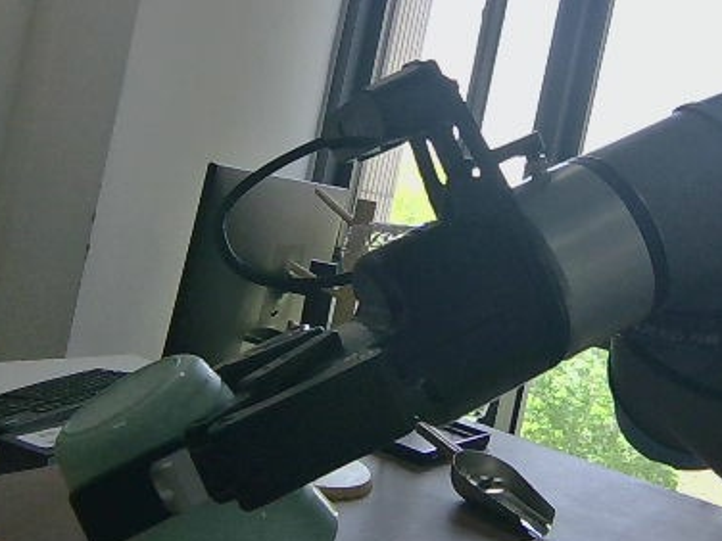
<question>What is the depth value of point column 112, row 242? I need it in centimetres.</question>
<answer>~249.1 centimetres</answer>
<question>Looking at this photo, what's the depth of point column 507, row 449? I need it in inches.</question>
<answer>~54.6 inches</answer>
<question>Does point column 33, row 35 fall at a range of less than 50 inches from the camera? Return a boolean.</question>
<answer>False</answer>
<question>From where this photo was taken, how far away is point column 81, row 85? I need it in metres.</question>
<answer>~2.440 metres</answer>
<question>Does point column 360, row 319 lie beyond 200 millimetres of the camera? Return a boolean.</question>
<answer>True</answer>
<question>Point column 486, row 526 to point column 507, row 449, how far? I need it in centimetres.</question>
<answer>~36.6 centimetres</answer>
